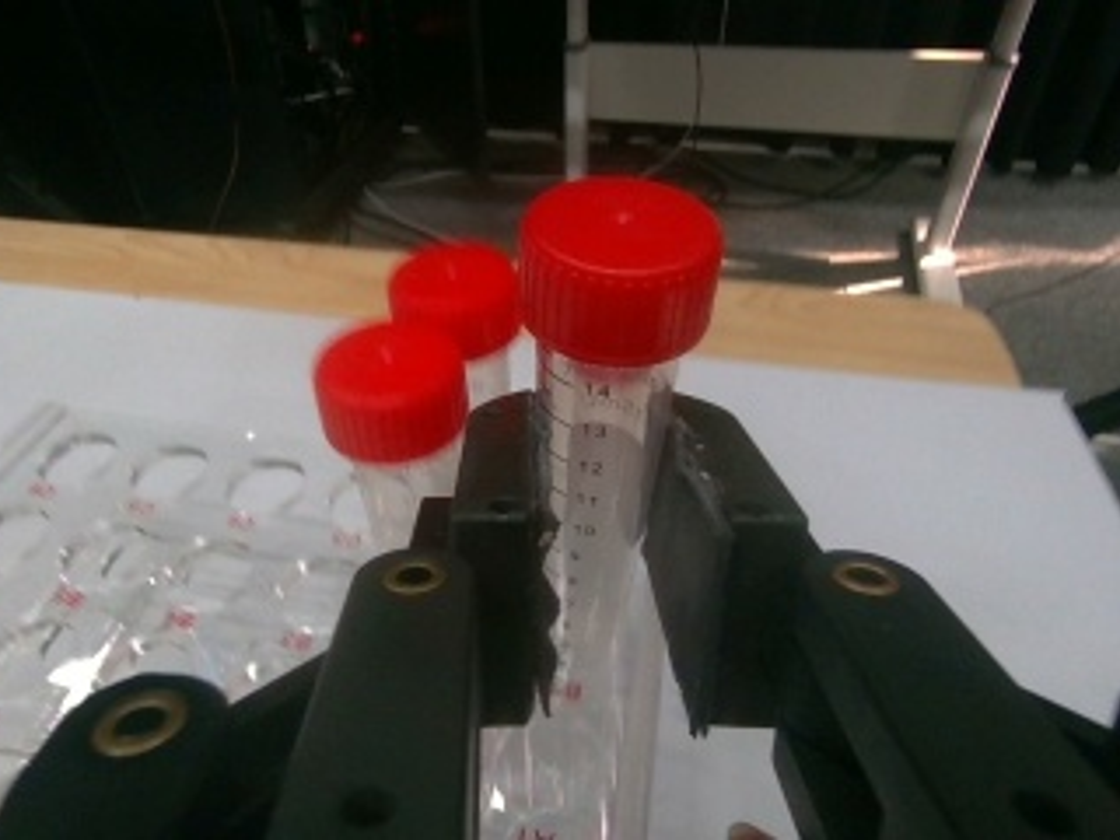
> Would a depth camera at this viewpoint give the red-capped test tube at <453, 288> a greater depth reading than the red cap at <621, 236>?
Yes.
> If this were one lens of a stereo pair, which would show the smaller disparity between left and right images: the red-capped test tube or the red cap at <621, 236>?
The red-capped test tube.
